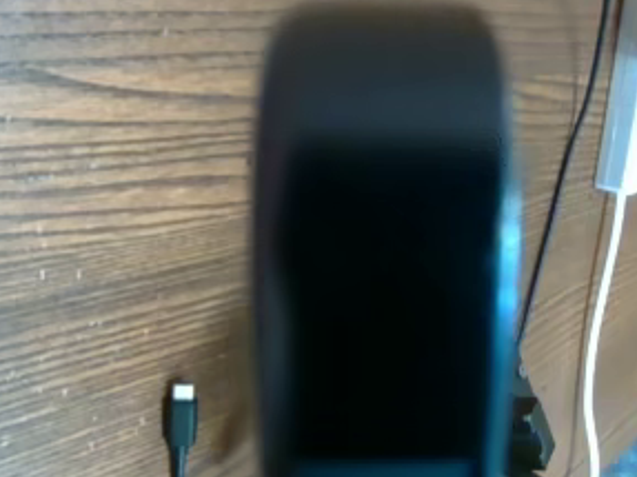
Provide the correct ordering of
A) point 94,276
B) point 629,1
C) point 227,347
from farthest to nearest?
point 629,1, point 227,347, point 94,276

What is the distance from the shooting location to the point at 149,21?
0.253 m

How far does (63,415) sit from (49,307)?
4.2 centimetres

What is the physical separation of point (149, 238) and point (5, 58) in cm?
7.8

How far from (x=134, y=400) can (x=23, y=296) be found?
2.56 inches

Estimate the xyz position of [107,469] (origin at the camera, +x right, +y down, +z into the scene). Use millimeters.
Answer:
(-81, 89, 278)

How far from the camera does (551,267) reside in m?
0.535

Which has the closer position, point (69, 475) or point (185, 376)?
point (69, 475)

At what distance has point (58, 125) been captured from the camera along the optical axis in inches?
9.34

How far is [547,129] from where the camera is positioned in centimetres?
47.9

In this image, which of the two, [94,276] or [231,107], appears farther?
[231,107]

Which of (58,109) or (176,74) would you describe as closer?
(58,109)

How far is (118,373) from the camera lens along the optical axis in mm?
274

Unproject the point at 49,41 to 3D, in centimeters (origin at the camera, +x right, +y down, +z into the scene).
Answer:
(-8.1, -5.9, 23.0)

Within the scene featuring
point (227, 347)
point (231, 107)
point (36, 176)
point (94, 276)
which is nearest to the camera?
point (36, 176)

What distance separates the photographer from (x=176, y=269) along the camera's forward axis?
282mm

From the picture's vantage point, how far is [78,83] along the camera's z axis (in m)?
0.239

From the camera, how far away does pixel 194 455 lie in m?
0.310

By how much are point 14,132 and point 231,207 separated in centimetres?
9.1

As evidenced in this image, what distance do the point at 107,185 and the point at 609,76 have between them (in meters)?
0.413

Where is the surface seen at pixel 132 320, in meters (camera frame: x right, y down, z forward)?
(-0.069, 0.031, 0.273)

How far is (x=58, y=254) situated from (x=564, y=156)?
0.375 meters

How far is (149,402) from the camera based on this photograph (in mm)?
287
